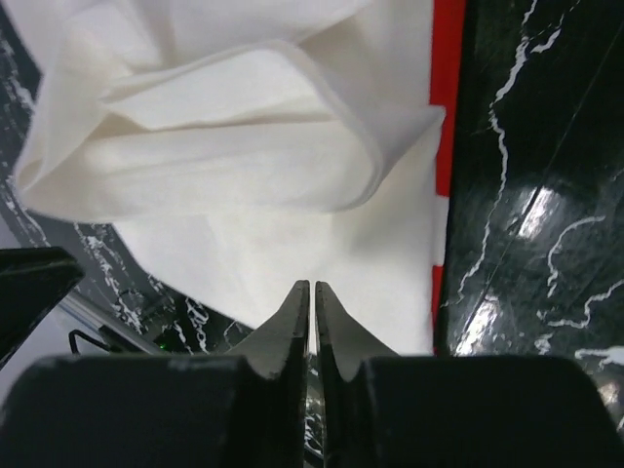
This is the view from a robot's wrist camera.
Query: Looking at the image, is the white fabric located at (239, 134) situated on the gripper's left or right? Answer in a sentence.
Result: For alignment with the white fabric located at (239, 134), the direction of travel is left.
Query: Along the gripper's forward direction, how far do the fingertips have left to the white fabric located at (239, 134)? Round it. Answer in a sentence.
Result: Counting only the direction the gripper points, the white fabric located at (239, 134) is ahead of the jaw tips by 5 cm.
